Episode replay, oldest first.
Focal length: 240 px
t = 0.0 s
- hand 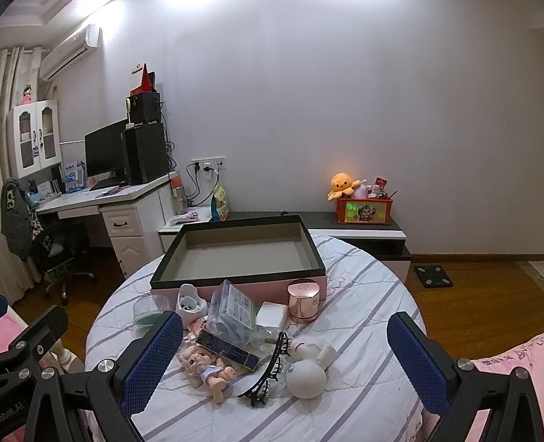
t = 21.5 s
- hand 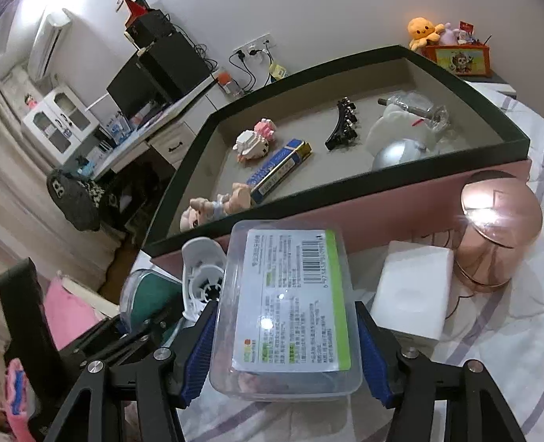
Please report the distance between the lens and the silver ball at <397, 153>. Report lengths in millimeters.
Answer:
121 mm
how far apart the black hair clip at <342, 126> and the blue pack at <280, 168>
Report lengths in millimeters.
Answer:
75 mm
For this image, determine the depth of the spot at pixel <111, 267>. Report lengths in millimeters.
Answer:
2104 mm
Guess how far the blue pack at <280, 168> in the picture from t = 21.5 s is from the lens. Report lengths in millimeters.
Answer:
222 mm
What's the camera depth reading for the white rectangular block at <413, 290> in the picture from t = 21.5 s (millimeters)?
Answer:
101 mm
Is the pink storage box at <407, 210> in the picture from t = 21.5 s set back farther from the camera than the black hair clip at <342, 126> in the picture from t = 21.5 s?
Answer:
no
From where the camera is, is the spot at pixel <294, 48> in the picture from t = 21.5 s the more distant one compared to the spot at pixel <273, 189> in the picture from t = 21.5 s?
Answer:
yes
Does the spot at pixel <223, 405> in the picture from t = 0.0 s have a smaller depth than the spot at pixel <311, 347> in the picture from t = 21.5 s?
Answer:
no
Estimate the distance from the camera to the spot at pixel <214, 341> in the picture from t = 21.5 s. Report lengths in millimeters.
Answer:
85 mm
